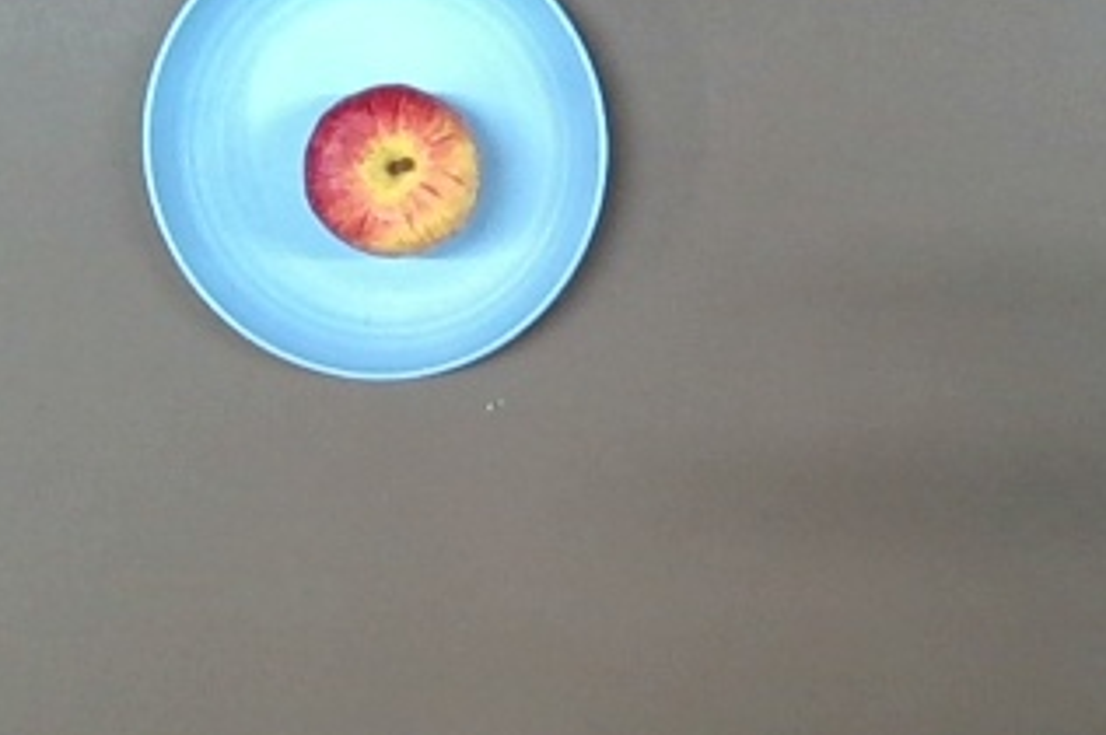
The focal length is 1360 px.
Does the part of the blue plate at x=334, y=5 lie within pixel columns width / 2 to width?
no
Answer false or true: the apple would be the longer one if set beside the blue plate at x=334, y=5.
false
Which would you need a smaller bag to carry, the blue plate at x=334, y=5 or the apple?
the apple
